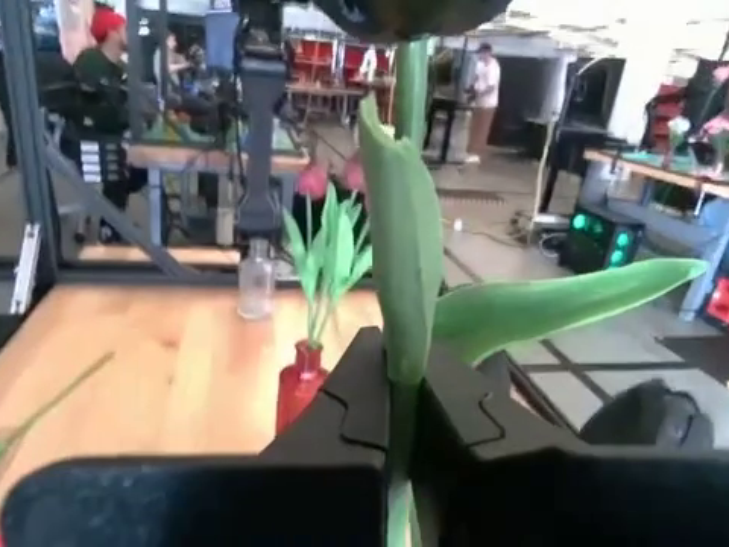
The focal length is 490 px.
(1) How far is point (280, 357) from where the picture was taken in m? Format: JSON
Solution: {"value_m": 0.72}
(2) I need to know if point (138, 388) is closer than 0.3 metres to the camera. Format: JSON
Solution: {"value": false}
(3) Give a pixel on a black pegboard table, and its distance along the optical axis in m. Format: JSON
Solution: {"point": null, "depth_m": null}
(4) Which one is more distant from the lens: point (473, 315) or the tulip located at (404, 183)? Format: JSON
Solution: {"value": "point (473, 315)"}
